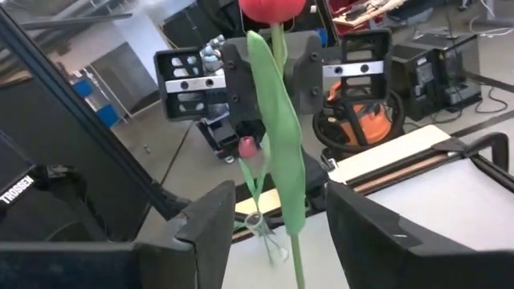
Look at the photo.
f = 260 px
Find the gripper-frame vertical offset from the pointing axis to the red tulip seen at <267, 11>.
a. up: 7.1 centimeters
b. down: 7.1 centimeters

a. up: 7.1 centimeters

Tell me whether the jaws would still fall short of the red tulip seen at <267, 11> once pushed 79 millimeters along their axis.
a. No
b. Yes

a. No

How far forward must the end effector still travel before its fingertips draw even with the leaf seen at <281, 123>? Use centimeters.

0.6 centimeters.

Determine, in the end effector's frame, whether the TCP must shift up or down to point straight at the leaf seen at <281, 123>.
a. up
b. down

a. up

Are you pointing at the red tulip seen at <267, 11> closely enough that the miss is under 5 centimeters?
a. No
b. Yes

a. No

